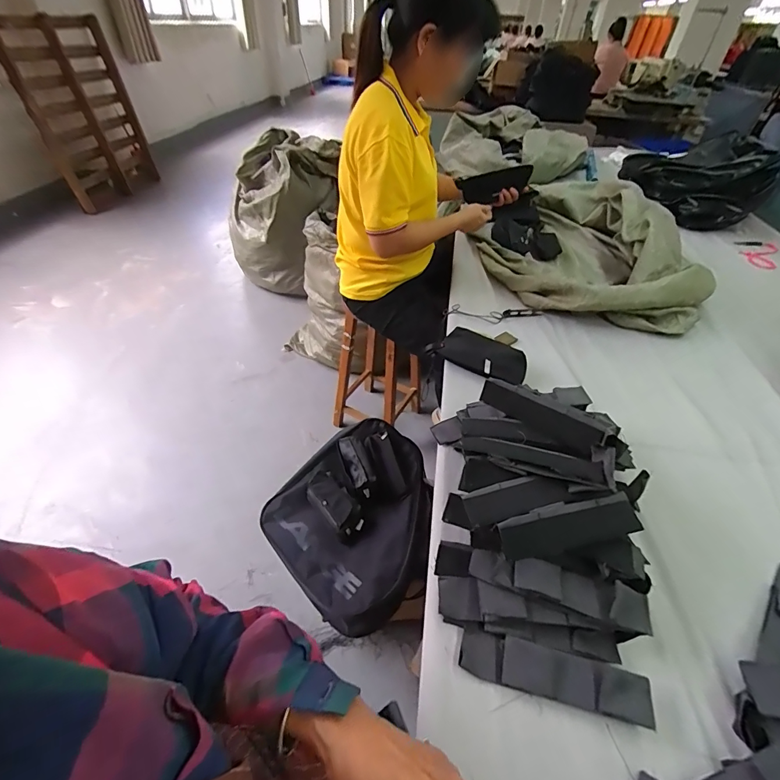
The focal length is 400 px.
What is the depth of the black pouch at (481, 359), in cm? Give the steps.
Endpoints: (442, 340), (526, 373)
True size ≈ 18.5 cm
Apparent size = sqrt((526 - 442)^2 + (373 - 340)^2) = 90 px
Distance from the camera = focal length * true size / apparent size = 400 * 18.5 / 90 = 82.2 cm
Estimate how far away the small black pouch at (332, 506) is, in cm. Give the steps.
Endpoints: (312, 479), (355, 526)
True size ≈ 15.4 cm
Apparent size = sqrt((355 - 312)^2 + (526 - 479)^2) = 64 px
Distance from the camera = focal length * true size / apparent size = 400 * 15.4 / 64 = 96.2 cm
